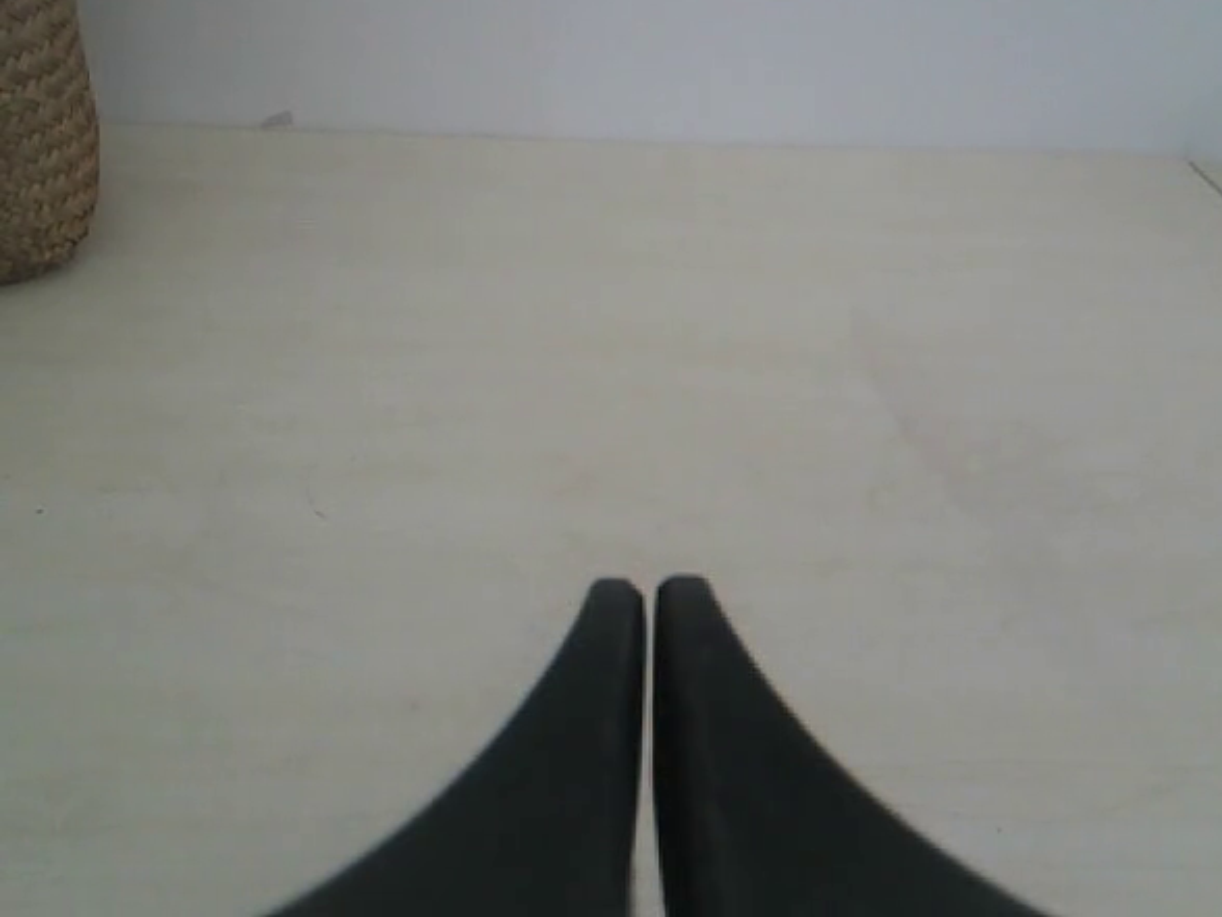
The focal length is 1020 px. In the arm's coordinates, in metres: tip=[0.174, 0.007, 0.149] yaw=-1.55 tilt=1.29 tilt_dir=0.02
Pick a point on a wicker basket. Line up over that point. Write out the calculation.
Wicker basket: at (48, 115)
Where the gripper would land: below the picture
Gap right in the picture: about -0.261 m
Gap up in the picture: about 0.348 m
Picture right, in the arm's axes = (cos(yaw), sin(yaw)) = (cos(-1.55), sin(-1.55)) = (0.021, -1.000)
Picture up, in the arm's axes = (-sin(yaw), cos(yaw)) = (1.000, 0.021)
Move = gap right * picture right + gap up * picture up = -0.261 * (0.021, -1.000) + 0.348 * (1.000, 0.021) = (0.343, 0.268) m
Target = tip + move = (0.174, 0.007) + (0.343, 0.268) = (0.517, 0.275) m
Length of the move = sqrt(0.343^2 + 0.268^2) = 0.435 m
Lined up already (within 0.02 m)? 0.435 >= 0.02, so no
